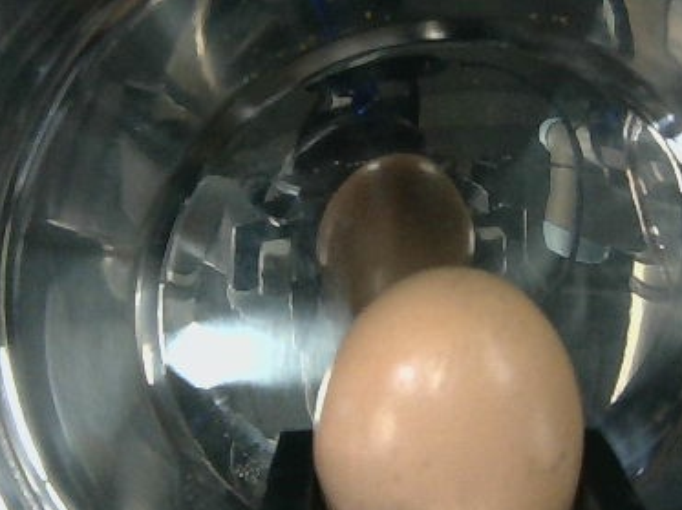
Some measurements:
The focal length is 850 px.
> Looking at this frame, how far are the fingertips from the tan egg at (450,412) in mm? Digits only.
39
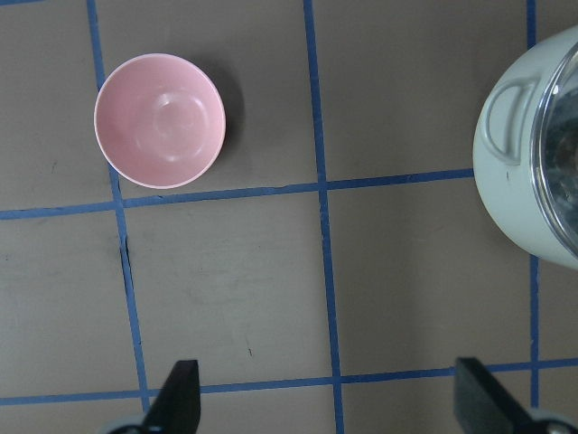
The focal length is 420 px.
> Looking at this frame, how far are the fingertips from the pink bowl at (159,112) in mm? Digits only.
392
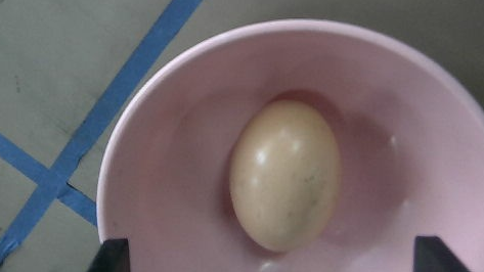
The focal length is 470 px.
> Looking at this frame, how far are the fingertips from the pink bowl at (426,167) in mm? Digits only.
67
